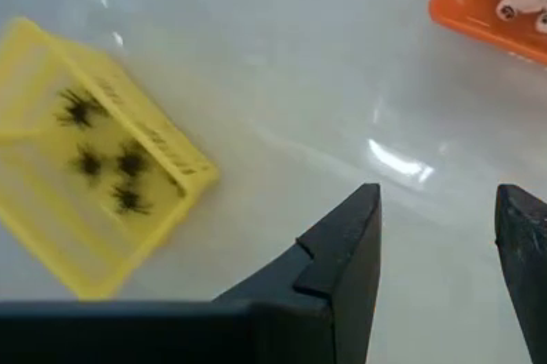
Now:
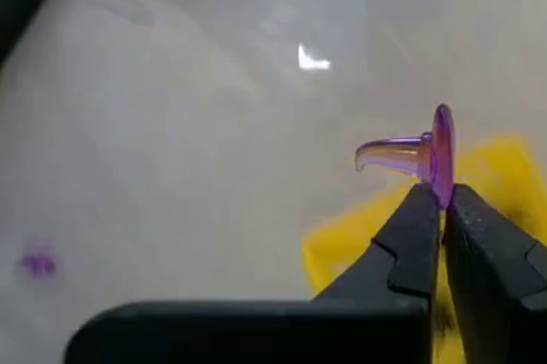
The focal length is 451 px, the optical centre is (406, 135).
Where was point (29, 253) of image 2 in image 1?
out of view
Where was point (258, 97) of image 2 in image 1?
out of view
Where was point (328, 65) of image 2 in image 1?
out of view
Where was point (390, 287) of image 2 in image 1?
on the gripper
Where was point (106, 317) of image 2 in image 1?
on the gripper
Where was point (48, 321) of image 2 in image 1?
out of view
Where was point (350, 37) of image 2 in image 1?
out of view
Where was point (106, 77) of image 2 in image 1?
out of view
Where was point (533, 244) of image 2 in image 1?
on the gripper
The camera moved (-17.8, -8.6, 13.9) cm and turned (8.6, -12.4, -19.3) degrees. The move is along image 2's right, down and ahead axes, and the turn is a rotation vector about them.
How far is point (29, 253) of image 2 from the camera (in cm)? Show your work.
Match in image 1: out of view, so can't triangulate
Depth: about 36.4 cm
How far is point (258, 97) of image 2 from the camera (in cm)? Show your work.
Match in image 1: out of view, so can't triangulate
Depth: about 29.7 cm
